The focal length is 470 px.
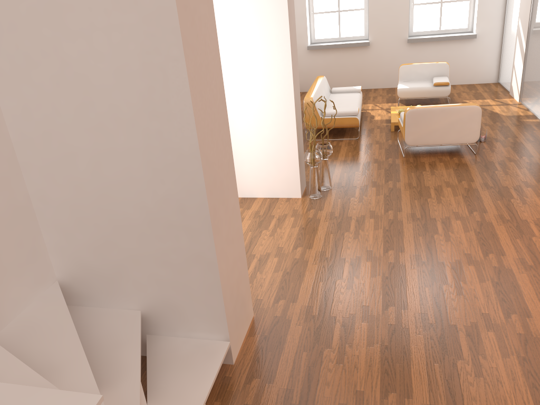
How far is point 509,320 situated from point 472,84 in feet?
25.9

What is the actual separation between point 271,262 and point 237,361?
3.90 ft

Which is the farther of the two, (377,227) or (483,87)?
(483,87)

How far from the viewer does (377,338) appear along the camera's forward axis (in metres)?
3.07

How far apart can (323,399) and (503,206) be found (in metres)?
3.01

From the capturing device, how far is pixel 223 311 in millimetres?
2805

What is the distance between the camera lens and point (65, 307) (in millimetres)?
2725

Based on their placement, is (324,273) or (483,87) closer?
(324,273)

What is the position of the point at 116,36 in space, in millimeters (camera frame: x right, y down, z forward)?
(-735, -796, 2237)

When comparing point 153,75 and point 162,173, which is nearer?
point 153,75

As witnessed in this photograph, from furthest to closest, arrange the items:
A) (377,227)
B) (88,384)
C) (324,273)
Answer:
(377,227) → (324,273) → (88,384)

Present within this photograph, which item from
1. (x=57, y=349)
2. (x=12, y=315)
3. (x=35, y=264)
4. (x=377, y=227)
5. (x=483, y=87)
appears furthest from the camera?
(x=483, y=87)

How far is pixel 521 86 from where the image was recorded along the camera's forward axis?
804cm

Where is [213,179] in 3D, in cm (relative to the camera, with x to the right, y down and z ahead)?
(-31, -13, 259)

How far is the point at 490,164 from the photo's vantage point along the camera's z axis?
5665mm

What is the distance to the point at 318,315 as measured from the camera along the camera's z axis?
3341mm

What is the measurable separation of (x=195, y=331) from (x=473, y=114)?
178 inches

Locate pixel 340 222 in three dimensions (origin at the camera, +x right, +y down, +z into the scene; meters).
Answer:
(0.70, 0.20, 4.62)

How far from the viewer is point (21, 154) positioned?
2656mm

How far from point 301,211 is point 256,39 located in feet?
5.91

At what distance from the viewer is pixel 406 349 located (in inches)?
116

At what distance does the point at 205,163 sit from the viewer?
248 cm

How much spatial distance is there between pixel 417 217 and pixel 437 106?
1.91m
